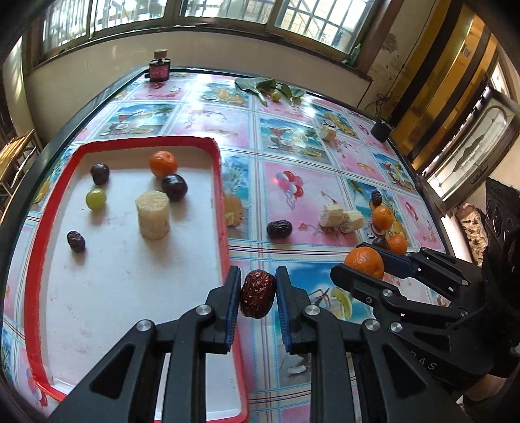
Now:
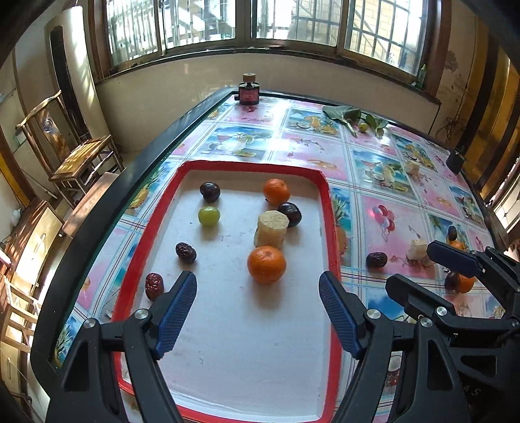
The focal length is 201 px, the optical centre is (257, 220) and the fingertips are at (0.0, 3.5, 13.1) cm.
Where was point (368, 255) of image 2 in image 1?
[269, 224]
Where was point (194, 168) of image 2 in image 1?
[89, 151]
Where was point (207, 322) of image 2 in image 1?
[95, 313]
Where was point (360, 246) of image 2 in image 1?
[260, 215]
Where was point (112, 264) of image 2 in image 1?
[23, 265]
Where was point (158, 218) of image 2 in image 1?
[53, 209]
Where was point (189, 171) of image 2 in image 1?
[85, 155]
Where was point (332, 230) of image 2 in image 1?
[219, 199]
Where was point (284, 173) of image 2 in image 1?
[175, 144]
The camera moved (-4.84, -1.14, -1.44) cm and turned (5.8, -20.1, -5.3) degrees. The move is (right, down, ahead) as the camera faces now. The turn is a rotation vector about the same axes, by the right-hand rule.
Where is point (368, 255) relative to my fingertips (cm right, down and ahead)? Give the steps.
Same point in image 1: (269, 224)
Lens distortion: too large to triangulate
Estimated depth ≈ 20.4 cm
Right of the camera ≈ 12.8 cm
Down from the camera ≈ 4.1 cm
From the fingertips = (right, down, depth) − fingertips = (12.8, 4.1, 20.4) − (0.0, 3.5, 13.1) = (12.8, 0.6, 7.3) cm
Between the fingers? no
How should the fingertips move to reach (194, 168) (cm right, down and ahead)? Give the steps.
Same point in image 1: (89, 151)
Lens distortion: too large to triangulate
Estimated depth ≈ 27.7 cm
Right of the camera ≈ -9.2 cm
Down from the camera ≈ -7.6 cm
From the fingertips = (right, down, depth) − fingertips = (-9.2, -7.6, 27.7) − (0.0, 3.5, 13.1) = (-9.2, -11.1, 14.6) cm
Between the fingers? no
